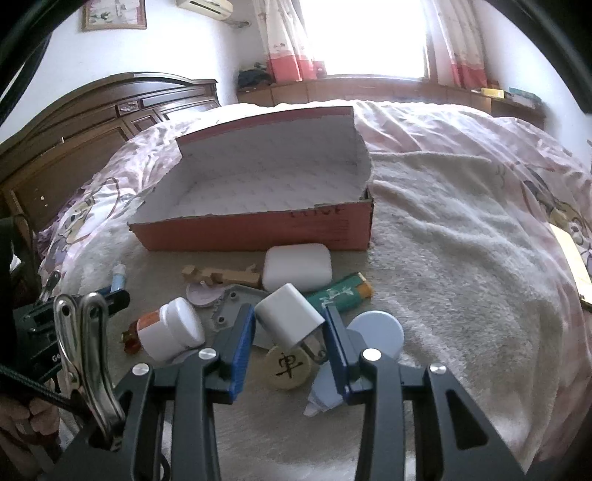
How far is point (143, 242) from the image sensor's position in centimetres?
25.0

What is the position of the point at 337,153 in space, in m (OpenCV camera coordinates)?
(0.072, -0.138, 0.287)

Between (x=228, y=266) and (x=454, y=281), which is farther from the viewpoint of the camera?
(x=228, y=266)

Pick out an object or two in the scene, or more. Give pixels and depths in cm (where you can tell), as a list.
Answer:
- grey plate [237, 300]
- dark wooden headboard [93, 122]
- white charger cube [287, 318]: 10.7 cm
- pale blue disc [377, 329]: 13.4 cm
- white case [298, 266]: 17.6 cm
- green lighter [340, 292]: 16.0 cm

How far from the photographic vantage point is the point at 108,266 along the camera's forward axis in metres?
0.256

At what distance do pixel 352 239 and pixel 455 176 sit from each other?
219 mm

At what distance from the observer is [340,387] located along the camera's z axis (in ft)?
0.239

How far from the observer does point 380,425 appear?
0.044 metres

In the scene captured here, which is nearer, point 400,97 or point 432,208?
point 432,208

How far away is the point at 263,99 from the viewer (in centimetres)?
204.9

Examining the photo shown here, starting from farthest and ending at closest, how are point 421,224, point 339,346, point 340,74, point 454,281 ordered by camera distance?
1. point 340,74
2. point 421,224
3. point 454,281
4. point 339,346

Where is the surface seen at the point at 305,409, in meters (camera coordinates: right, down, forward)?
(0.012, 0.099, 0.119)

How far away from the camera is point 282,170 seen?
0.320m

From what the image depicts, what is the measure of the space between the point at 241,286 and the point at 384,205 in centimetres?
17.4

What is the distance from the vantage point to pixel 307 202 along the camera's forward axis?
0.253 m

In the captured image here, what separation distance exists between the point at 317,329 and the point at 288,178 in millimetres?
239

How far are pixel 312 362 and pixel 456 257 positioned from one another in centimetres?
15.5

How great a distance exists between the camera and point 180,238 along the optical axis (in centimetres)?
22.6
